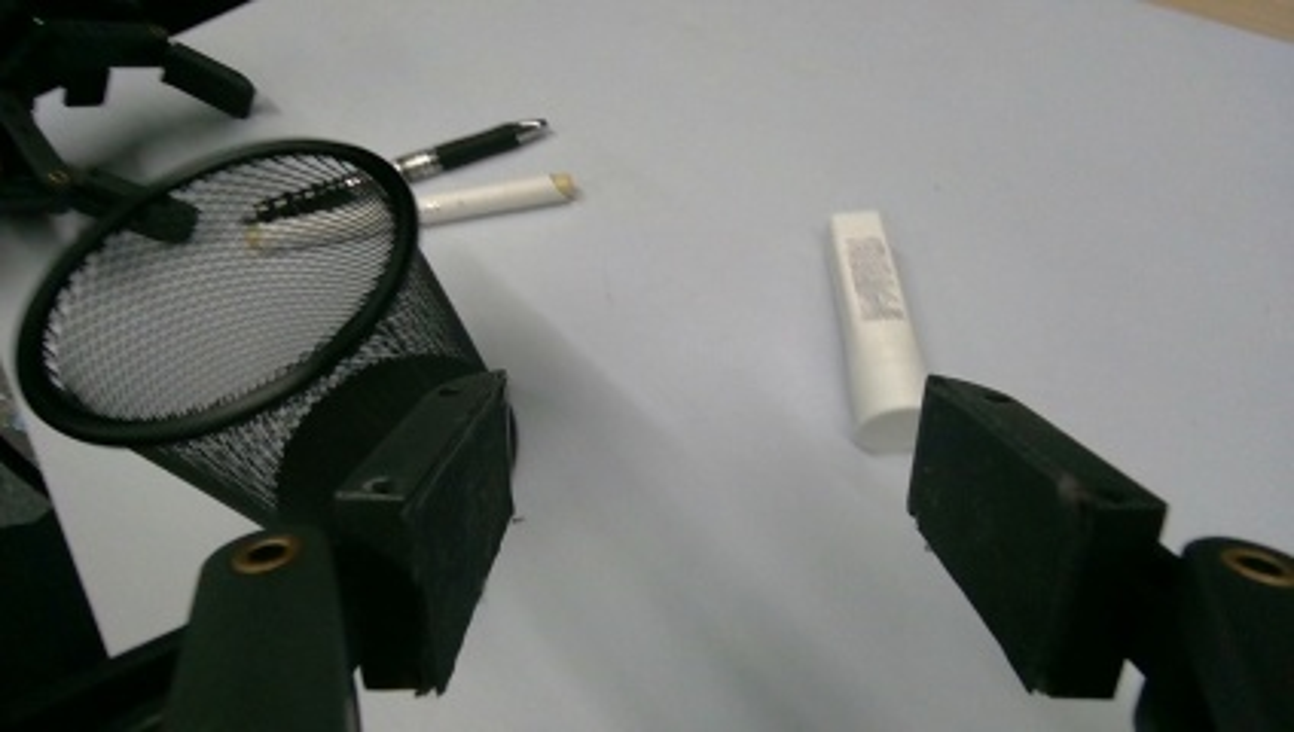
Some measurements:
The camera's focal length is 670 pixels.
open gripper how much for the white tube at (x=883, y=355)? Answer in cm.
2.0
